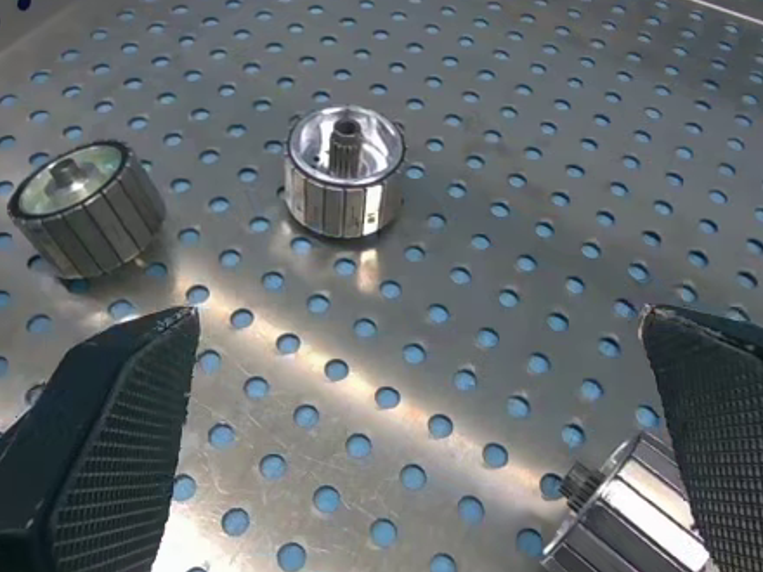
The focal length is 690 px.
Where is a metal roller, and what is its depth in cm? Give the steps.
Location: (91, 208)
Edges: (35, 247), (146, 173)
Size in the image = sqrt((146 - 35)^2 + (247 - 173)^2) = 133 px
Physical size ≈ 3.8 cm
Depth = focal length * physical size / size in the image = 690 * 3.8 / 133 = 19.7 cm
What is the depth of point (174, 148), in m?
0.248
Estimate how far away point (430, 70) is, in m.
0.284
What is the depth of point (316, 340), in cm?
20.5
